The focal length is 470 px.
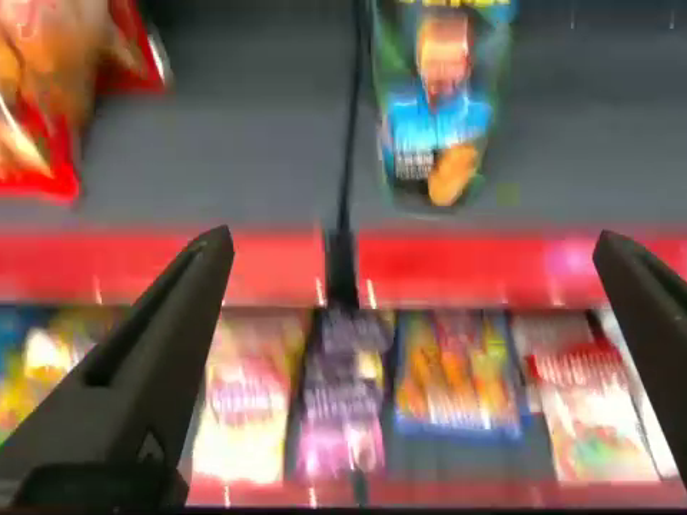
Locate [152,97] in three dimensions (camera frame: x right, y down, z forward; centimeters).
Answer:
(-14.4, -12.1, 37.1)

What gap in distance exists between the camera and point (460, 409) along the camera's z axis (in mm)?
571

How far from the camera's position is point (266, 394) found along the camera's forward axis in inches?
23.56

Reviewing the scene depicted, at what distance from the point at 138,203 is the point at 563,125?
28.7 centimetres

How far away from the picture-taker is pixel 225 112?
1.158ft

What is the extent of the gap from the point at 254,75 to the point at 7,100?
0.170 meters

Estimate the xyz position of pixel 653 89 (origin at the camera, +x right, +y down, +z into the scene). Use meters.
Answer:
(0.251, -0.136, 0.362)

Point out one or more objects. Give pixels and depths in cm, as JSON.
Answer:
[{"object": "dark can", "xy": [441, 99], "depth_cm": 21.8}, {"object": "red lip", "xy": [498, 265], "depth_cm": 25.5}]

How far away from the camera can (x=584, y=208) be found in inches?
10.28

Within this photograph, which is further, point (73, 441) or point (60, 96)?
point (60, 96)

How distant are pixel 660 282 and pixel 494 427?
0.514m

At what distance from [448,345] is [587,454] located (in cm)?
21.2

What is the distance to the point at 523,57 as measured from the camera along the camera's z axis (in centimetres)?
40.4

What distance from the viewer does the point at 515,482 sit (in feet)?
1.771

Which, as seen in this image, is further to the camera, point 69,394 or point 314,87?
point 314,87

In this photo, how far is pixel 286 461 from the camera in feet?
1.852

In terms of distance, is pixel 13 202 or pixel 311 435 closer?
pixel 13 202

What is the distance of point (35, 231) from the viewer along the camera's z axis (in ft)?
0.923
